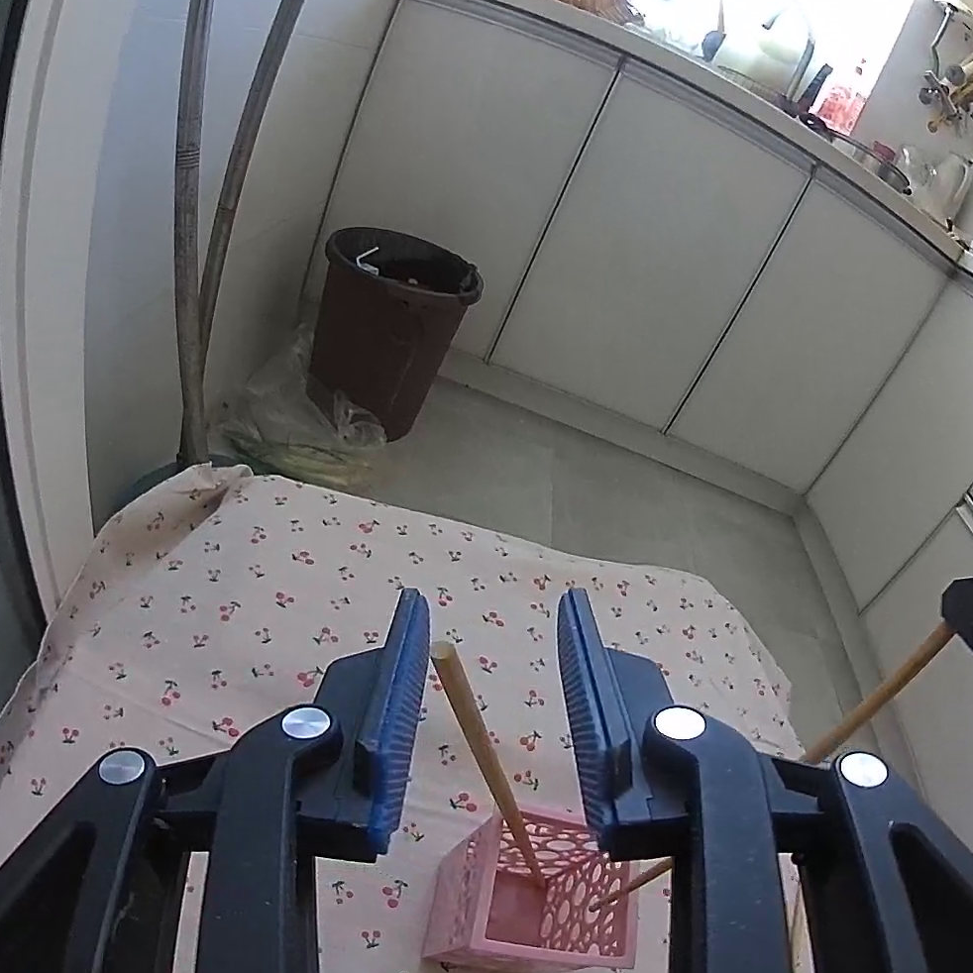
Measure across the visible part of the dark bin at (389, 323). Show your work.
True size ≈ 21.0 cm
Edge pixels: (322, 302), (443, 356)
Size in the image = √((443 - 322)² + (356 - 302)²) = 133 px
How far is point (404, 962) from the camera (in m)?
0.24
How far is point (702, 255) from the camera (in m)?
1.05
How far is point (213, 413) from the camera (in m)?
0.86
